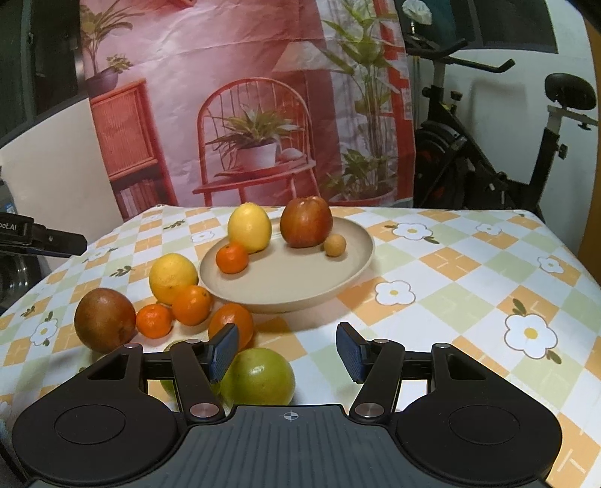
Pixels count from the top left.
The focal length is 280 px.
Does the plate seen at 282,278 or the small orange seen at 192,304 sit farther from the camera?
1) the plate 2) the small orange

1) the plate

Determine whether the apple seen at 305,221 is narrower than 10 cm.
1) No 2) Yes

2) Yes

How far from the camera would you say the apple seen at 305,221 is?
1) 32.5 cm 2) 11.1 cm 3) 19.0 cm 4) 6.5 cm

1) 32.5 cm

